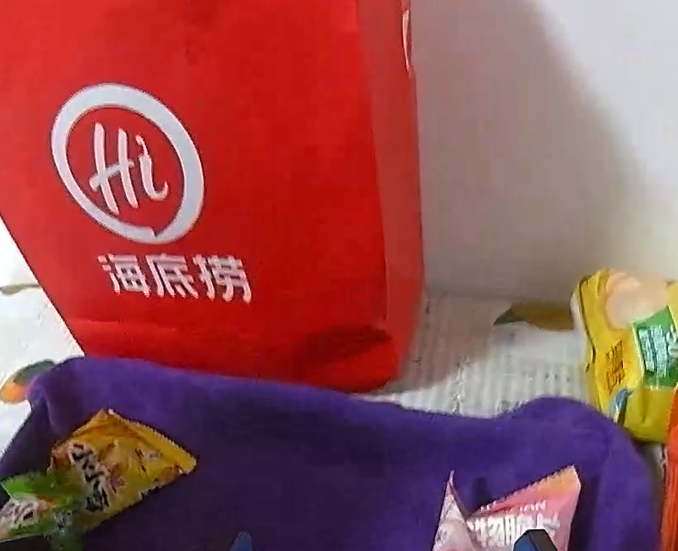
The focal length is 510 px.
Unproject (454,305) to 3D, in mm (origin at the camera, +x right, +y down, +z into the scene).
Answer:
(79, 19, 345)

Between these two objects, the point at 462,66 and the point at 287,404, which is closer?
the point at 287,404

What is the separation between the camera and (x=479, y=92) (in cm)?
28.0

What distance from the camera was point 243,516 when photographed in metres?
0.230

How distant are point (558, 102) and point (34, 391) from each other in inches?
14.27

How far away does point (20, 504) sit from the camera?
7.03 inches

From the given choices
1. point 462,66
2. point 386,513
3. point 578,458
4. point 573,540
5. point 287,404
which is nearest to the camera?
point 573,540

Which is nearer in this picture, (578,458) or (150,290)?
(578,458)

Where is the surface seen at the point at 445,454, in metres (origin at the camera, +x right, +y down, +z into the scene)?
(0.050, 0.082, 0.223)

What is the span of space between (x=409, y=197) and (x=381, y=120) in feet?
0.282

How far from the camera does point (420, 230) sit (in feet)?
1.083

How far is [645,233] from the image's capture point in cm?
29.9

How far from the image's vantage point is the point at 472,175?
0.312 meters

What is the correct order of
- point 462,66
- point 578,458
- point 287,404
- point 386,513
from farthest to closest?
point 462,66
point 287,404
point 386,513
point 578,458

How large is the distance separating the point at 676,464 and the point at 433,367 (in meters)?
0.156

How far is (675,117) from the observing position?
0.250m

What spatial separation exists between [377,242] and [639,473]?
0.151 m

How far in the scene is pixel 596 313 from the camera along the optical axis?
0.266 meters

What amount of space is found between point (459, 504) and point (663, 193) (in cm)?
23.6

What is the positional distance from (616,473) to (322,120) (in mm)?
187

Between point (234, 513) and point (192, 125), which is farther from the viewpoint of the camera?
point (234, 513)

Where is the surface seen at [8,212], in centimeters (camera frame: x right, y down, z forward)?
(-18.9, -4.9, 25.2)

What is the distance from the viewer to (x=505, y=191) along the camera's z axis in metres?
0.312
